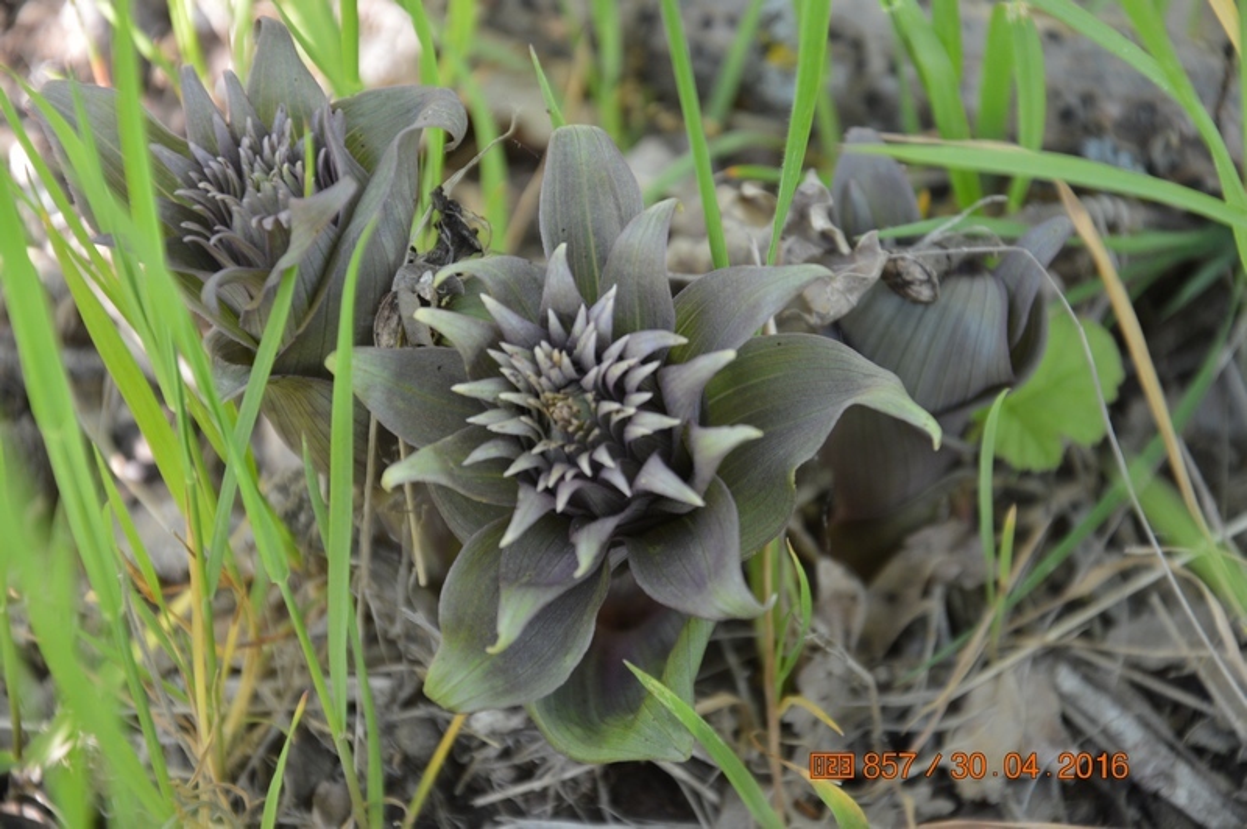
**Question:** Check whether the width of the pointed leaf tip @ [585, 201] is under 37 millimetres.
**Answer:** Yes

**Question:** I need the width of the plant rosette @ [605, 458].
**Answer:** About 100 millimetres

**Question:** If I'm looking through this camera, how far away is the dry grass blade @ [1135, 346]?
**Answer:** About 293 millimetres

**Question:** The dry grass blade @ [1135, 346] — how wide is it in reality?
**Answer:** About 4 millimetres

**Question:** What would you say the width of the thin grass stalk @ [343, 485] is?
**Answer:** About 4 millimetres

